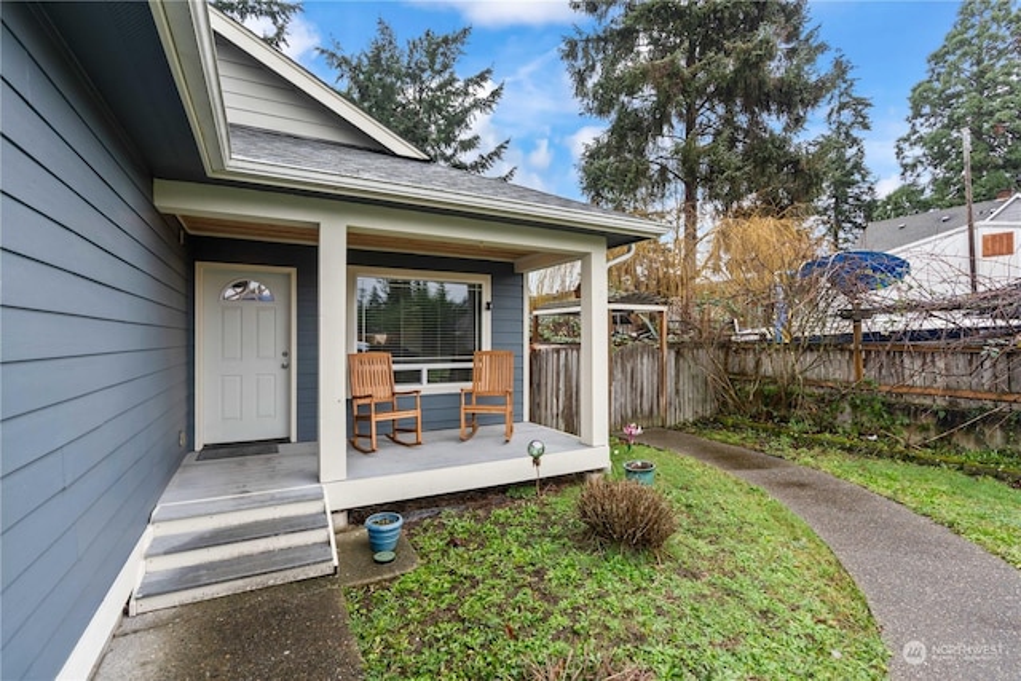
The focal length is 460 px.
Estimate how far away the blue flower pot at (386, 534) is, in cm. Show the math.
Endpoints: (383, 511), (383, 551)
Actual size ≈ 26.9 cm
Size in pixels = 551 - 511 = 40 px
Depth = focal length * actual size / size in pixels = 460 * 26.9 / 40 = 309.4 cm
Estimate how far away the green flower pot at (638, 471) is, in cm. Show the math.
Endpoints: (624, 472), (655, 472)
Actual size ≈ 29.2 cm
Size in pixels = 655 - 624 = 31 px
Depth = focal length * actual size / size in pixels = 460 * 29.2 / 31 = 433.3 cm
